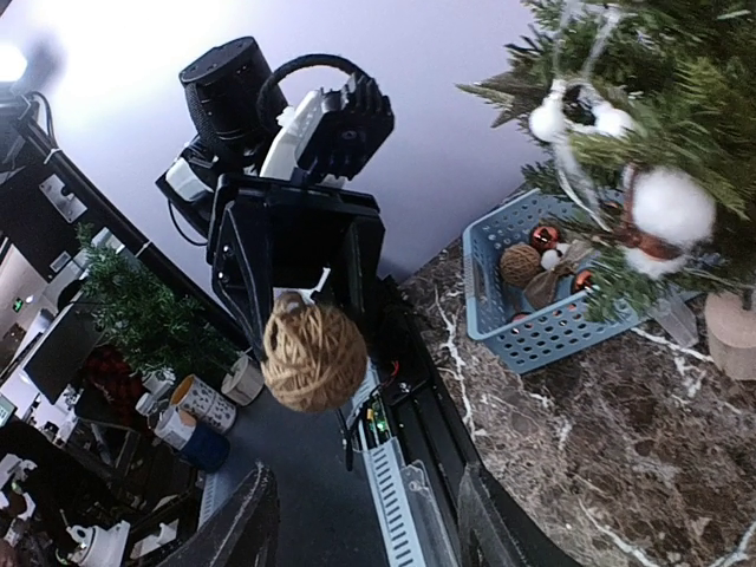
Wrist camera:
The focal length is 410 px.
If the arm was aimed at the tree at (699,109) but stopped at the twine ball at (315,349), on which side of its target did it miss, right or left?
left
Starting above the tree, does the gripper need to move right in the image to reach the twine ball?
no
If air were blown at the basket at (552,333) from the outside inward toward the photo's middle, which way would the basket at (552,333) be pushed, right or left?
left
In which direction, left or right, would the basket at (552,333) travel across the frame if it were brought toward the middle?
left
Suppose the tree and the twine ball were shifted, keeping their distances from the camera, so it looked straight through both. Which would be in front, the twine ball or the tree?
the tree
